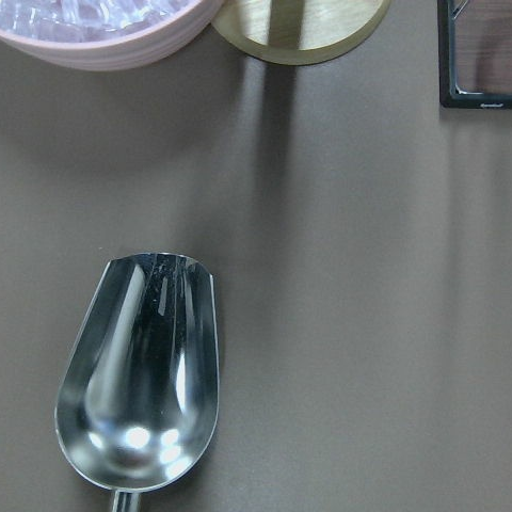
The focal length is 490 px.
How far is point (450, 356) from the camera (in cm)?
34.2
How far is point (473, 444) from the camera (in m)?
0.337
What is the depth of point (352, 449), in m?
0.335
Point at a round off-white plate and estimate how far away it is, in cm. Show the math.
Pixel: (297, 32)
Edges: (219, 32), (371, 32)
Size in pixels = 371 - 219 = 152 px
Physical size ~ 11.1 cm
Depth = focal length * physical size / size in pixels = 490 * 11.1 / 152 = 35.8 cm
